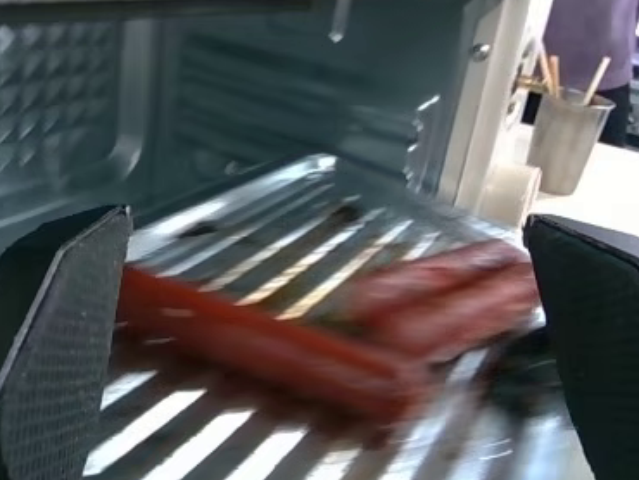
From where the picture was taken, the spot at pixel <266, 247> is about 28cm away.
Of the spot at pixel <631, 2> and the spot at pixel <14, 335>, the camera is farther from the spot at pixel <631, 2>.
In camera coordinates, the spot at pixel <101, 373> has a depth of 9cm.
The distance from the camera to the spot at pixel <351, 273> is 27cm.
The camera's distance to the spot at pixel <403, 206> comes out to 34cm.
Straight-line distance, the spot at pixel <14, 335> to the spot at pixel <351, 273>: 21cm.
From the look of it, the spot at pixel <237, 240> is 29cm from the camera.
